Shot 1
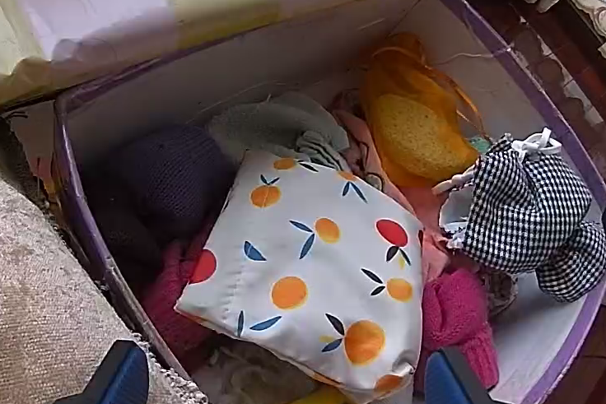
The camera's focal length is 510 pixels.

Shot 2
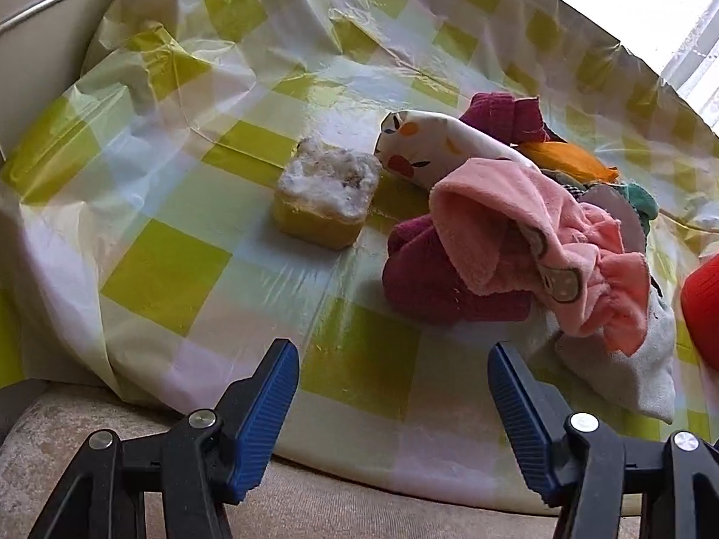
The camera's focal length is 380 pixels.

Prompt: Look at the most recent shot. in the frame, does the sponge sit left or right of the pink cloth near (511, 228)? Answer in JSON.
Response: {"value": "left"}

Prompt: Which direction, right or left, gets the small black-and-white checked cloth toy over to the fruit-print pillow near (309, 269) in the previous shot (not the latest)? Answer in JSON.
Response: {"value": "left"}

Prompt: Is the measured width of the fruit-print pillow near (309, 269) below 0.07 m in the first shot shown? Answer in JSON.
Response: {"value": false}

